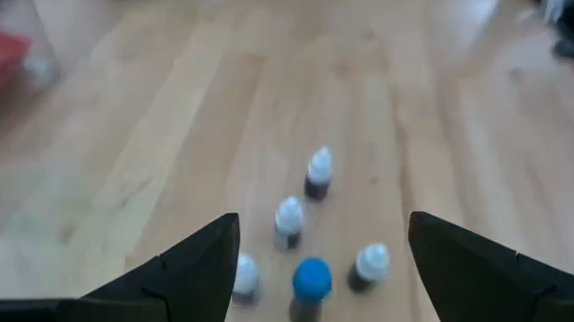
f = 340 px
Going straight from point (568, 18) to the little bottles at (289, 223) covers 649 mm.
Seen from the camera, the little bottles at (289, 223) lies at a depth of 214 mm.
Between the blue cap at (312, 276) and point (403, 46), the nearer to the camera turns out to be the blue cap at (312, 276).
